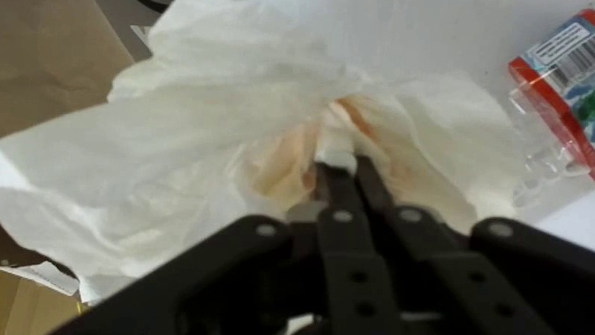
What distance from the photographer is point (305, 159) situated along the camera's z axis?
164 millimetres

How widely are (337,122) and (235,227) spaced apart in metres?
0.06

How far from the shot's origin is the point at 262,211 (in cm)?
15.4

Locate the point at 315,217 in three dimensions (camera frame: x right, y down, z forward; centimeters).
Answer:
(0.4, 1.2, 13.2)

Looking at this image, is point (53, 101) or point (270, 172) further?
point (53, 101)

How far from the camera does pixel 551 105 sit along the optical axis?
251 mm

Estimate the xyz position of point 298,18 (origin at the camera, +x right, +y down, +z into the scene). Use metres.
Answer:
(0.000, -0.067, 0.244)

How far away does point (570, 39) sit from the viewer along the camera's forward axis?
0.25m

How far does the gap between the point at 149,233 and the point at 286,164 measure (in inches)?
1.79

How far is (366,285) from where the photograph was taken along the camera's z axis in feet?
0.32

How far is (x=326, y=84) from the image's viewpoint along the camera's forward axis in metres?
0.17

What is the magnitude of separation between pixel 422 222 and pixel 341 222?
0.74 inches

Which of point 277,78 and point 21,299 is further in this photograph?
point 21,299

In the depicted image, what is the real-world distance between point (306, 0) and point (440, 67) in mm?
79

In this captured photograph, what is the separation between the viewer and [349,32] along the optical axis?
253 millimetres

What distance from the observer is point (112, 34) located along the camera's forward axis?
38.4 cm

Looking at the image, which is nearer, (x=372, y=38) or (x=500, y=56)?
(x=372, y=38)
